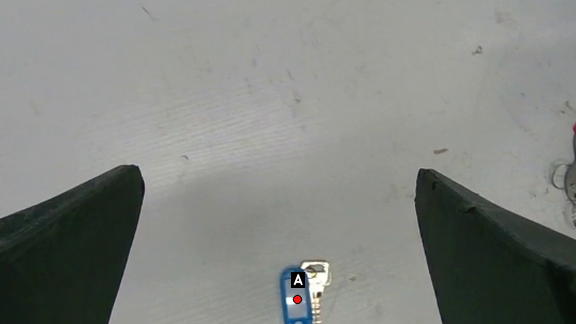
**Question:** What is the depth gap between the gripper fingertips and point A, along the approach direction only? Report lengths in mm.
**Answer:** Around 37mm

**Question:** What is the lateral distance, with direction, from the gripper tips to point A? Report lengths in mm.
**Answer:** Right: 8mm

